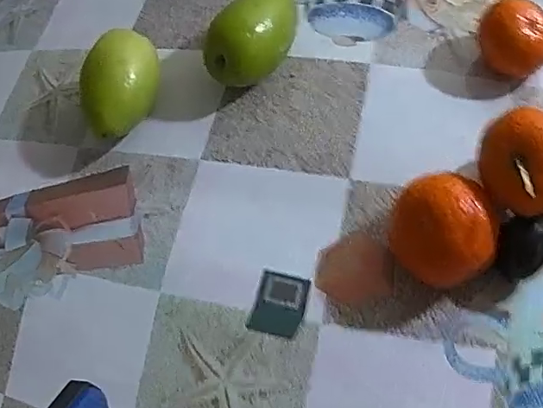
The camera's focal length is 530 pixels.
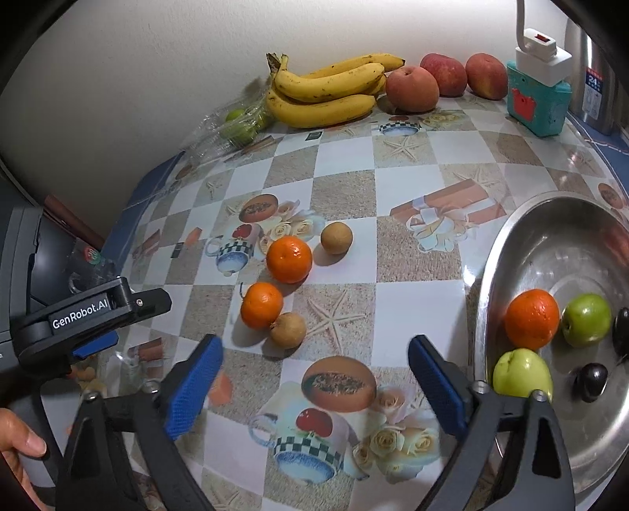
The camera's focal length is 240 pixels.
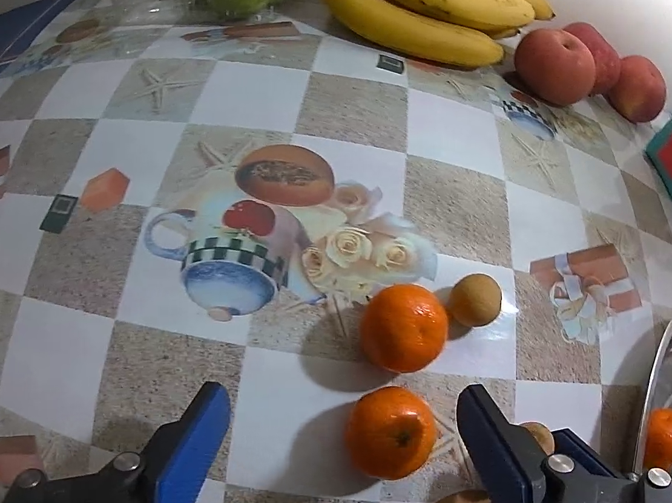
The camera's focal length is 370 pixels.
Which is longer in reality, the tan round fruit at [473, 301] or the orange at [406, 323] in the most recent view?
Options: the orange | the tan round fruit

the orange

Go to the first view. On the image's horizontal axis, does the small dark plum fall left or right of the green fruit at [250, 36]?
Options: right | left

right

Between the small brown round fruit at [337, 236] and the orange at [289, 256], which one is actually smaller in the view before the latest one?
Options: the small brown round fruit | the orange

the small brown round fruit

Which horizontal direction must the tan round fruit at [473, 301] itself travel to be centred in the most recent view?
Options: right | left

left

